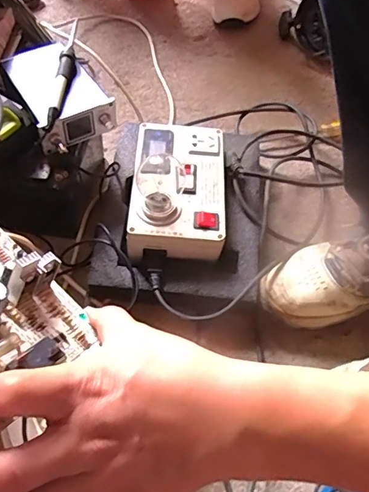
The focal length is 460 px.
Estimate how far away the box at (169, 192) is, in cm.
62.1
